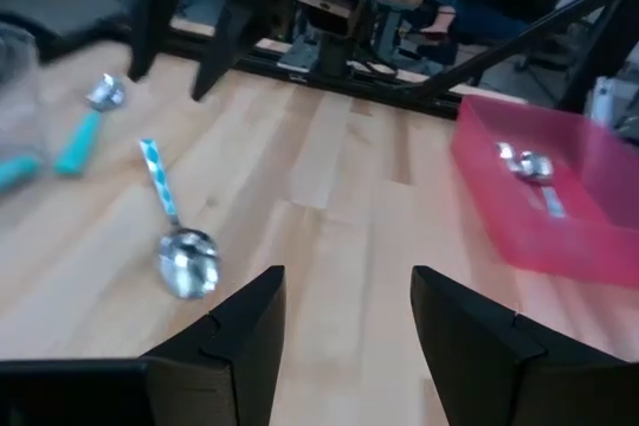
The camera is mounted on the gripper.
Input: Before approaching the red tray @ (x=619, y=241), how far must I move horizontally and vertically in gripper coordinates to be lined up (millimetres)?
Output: 244 millimetres to the right; 72 millimetres down
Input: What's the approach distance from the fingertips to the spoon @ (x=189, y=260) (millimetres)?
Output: ~151 millimetres
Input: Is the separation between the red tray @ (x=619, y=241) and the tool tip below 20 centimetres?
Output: no
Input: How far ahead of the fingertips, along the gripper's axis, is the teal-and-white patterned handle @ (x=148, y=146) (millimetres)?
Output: ~280 millimetres
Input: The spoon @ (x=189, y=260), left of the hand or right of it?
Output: left
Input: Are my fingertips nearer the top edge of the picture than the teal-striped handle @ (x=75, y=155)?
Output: no
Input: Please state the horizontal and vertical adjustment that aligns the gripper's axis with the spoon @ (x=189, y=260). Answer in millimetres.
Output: 100 millimetres to the left; 68 millimetres down
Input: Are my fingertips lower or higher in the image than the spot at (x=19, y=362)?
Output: higher
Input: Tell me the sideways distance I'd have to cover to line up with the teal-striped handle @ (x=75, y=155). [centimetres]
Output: 22.7 centimetres to the left
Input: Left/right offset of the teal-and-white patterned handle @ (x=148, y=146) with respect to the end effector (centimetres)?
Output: 17.4 centimetres to the left
